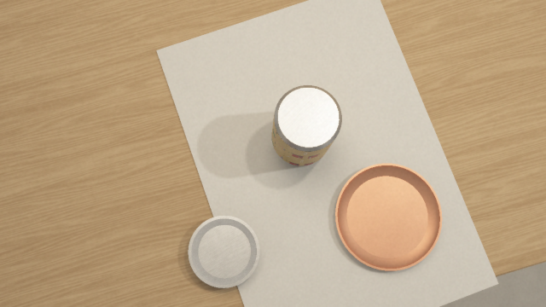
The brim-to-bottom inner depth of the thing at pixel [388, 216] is 0.3 in.
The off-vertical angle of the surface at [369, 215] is 90°.
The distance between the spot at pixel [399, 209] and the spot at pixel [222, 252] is 8.9 in.
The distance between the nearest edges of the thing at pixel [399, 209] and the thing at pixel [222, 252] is 3.8 in.
